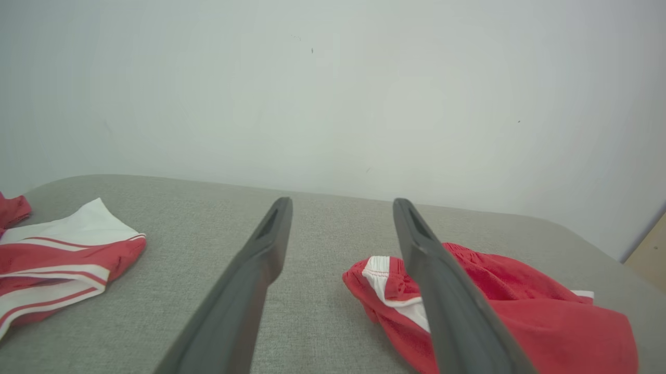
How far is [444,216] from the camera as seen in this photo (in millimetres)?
482

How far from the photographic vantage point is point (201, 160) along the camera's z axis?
1.883 ft

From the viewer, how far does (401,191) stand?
2.273 ft

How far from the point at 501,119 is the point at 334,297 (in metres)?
0.671

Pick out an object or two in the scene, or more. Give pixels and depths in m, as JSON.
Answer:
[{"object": "shorts", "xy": [520, 306], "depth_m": 0.225}]

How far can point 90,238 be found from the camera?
24.0 cm

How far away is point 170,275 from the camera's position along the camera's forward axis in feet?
0.780

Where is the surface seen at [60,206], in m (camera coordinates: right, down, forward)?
(-0.358, 0.011, 0.308)

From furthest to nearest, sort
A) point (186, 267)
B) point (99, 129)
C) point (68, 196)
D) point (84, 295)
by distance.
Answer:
1. point (99, 129)
2. point (68, 196)
3. point (186, 267)
4. point (84, 295)

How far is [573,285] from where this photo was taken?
34.9 centimetres

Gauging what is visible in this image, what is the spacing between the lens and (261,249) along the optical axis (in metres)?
0.079

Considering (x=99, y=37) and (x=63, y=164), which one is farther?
(x=63, y=164)

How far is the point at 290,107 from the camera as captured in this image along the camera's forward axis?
21.88 inches

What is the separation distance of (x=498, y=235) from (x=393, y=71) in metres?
0.406

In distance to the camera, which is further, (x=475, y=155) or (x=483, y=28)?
(x=475, y=155)

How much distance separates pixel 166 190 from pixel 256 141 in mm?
244

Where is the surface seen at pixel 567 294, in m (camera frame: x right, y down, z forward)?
(0.236, 0.098, 0.238)

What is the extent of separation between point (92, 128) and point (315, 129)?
1.570ft
